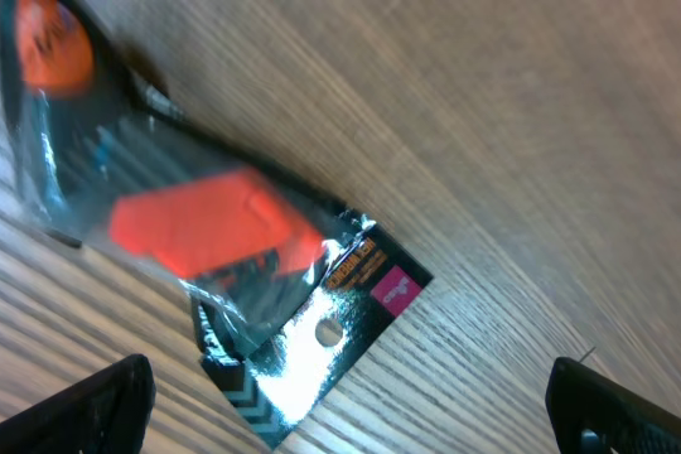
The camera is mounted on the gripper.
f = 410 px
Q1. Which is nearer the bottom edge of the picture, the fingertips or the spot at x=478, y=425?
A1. the spot at x=478, y=425

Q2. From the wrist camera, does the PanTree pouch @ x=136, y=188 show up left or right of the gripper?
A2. left

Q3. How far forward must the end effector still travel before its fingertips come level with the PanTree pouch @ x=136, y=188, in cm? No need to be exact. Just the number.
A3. 3

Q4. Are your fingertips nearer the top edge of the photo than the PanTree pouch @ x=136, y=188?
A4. no

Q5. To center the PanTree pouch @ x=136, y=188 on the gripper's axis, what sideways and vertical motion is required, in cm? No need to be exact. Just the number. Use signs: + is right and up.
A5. -5, 4

